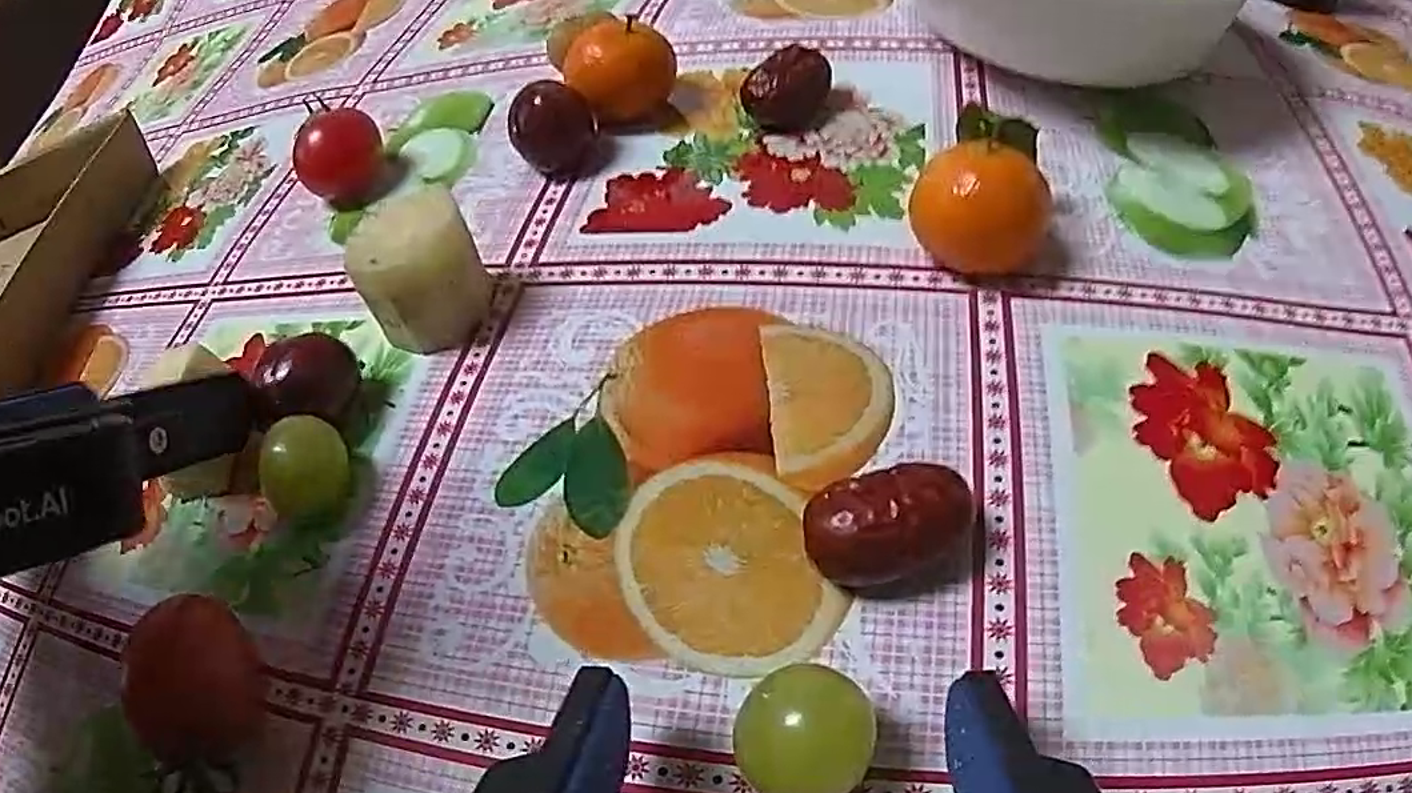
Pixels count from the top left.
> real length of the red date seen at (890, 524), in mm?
31 mm
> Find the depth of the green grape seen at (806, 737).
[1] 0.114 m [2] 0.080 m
1
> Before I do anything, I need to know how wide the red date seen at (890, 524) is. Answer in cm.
2.0 cm
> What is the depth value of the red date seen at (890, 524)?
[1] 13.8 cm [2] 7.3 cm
1
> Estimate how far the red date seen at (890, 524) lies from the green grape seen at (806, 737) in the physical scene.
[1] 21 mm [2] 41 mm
2
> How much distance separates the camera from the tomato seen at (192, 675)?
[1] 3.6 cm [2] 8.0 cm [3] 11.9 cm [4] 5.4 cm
3
